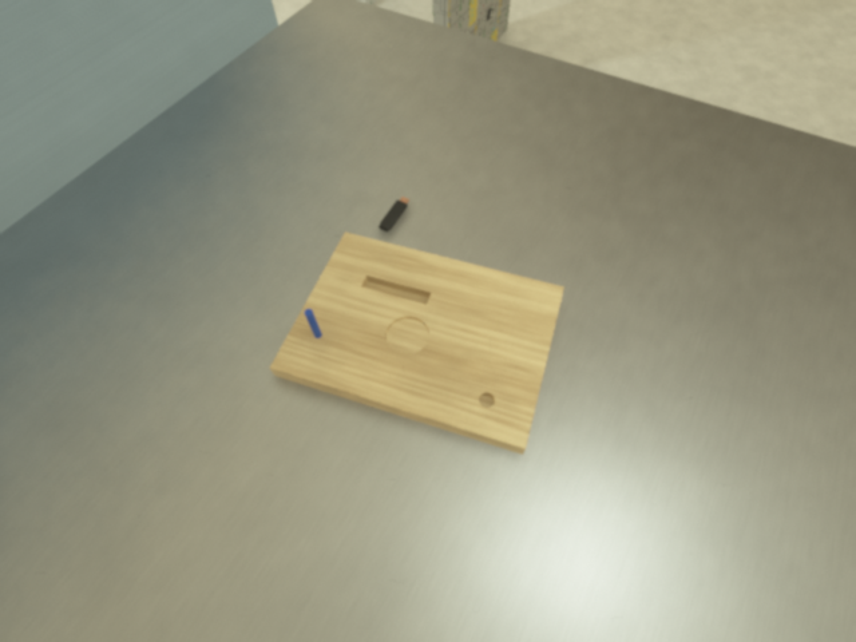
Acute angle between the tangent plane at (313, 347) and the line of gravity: 90 degrees
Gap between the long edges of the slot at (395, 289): 1.2 cm
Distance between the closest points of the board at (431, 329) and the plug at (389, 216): 2.1 cm
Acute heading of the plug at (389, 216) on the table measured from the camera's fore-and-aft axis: 29 degrees
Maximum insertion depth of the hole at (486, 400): 0.6 cm
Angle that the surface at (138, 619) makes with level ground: 0 degrees
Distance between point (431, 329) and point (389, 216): 12.9 cm
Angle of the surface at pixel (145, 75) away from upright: 0 degrees
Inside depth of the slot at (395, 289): 0.9 cm
